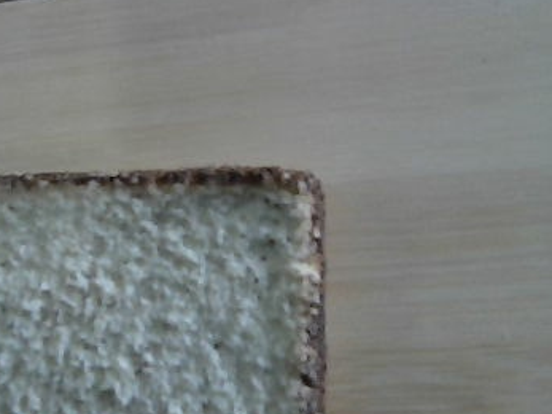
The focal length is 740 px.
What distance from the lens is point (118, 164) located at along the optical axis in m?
0.181

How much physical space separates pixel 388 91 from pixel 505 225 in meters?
0.040

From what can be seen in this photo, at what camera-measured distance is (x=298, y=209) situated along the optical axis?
169 millimetres

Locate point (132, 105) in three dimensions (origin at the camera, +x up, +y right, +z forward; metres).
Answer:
(0.025, -0.036, 0.180)

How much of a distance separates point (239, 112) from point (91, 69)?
40 mm

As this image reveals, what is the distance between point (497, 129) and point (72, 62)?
0.339ft

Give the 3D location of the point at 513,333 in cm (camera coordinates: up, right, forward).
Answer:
(-2.8, 5.2, 17.2)

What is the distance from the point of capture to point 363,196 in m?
0.175

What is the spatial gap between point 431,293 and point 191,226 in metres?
0.057

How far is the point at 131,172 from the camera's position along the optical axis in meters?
0.171

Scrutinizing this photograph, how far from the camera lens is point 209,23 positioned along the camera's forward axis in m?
0.180

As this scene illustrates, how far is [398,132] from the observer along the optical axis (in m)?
0.175

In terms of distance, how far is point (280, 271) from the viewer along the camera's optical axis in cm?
17.0

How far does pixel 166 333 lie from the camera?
173 mm

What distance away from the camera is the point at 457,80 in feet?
0.573

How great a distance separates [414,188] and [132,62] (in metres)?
0.075

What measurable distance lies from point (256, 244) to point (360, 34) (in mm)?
56

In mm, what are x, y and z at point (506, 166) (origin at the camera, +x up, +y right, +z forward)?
(9, 51, 173)
